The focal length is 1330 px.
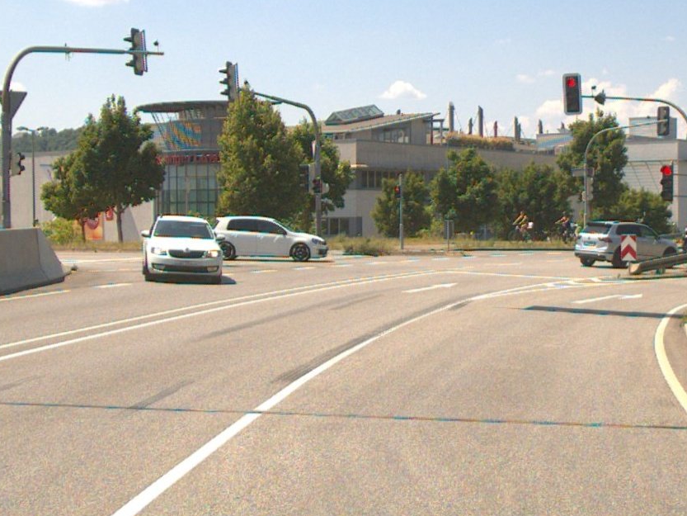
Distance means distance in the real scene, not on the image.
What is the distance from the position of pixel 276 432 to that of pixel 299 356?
5941 millimetres

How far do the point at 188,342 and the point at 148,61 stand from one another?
25915mm

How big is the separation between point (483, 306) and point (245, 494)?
19101 millimetres

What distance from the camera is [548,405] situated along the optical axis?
12007 mm

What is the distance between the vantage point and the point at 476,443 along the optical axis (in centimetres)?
998

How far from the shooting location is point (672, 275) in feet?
137

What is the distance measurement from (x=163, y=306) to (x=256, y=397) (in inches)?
478

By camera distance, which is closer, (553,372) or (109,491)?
(109,491)

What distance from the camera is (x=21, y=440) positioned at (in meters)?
9.73

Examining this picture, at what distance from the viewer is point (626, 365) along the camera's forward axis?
1562 centimetres

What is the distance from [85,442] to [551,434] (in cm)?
351

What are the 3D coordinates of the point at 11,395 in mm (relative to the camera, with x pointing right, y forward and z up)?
(-2977, 12175, -1170)

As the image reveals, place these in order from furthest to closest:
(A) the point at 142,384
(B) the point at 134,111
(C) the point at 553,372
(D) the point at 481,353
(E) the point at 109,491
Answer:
(B) the point at 134,111 > (D) the point at 481,353 > (C) the point at 553,372 > (A) the point at 142,384 > (E) the point at 109,491

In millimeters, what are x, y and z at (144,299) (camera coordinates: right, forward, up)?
(-3805, 25773, -743)

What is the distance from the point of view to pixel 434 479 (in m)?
8.47

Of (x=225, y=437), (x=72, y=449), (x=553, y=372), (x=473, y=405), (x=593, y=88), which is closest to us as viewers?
(x=72, y=449)

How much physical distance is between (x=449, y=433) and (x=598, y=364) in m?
5.74

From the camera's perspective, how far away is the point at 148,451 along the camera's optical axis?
9.28 m

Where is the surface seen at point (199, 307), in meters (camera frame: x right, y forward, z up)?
(-2.58, 24.16, -0.84)

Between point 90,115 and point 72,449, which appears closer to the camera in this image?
point 72,449

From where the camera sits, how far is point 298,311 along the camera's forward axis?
77.3ft

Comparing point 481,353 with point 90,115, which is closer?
point 481,353

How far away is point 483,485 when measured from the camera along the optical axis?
8.30 meters
